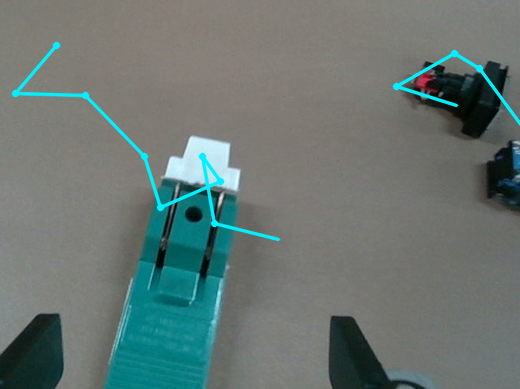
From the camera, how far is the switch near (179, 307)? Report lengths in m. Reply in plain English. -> Somewhere near 0.22m.
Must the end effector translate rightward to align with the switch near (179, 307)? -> No.
